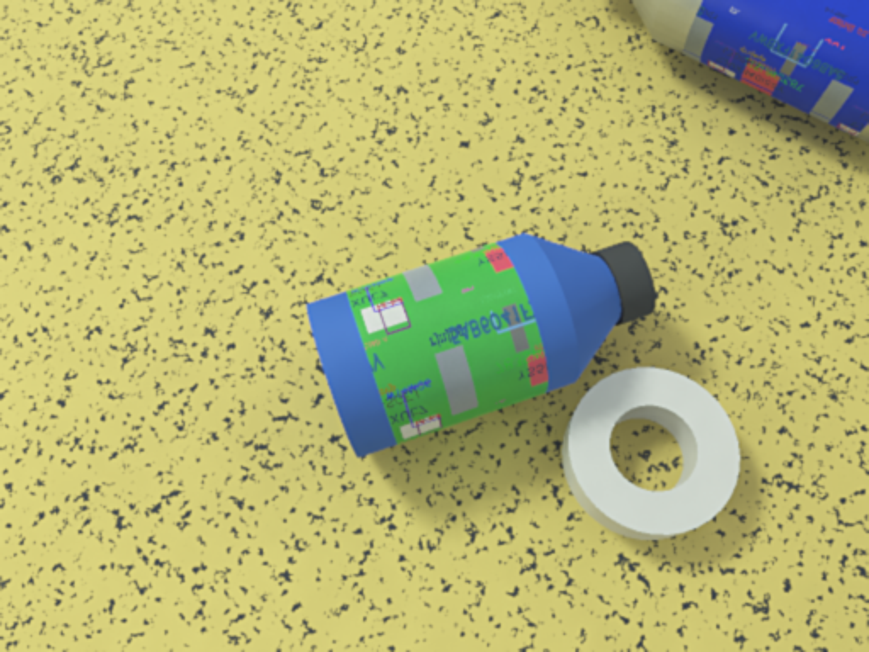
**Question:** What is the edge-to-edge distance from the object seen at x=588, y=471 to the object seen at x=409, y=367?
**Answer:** 0.6cm

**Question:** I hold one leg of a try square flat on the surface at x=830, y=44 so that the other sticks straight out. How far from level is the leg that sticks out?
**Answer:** 33 deg

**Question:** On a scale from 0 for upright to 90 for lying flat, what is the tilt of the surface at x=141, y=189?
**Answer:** 90 deg

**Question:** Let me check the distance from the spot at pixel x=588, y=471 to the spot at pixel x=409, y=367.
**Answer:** 7.8cm

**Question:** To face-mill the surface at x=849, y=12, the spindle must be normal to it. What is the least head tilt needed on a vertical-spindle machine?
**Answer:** 35 deg

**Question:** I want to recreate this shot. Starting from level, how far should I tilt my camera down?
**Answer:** 68 deg

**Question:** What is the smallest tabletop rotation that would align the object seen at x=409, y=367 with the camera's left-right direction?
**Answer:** 19 deg

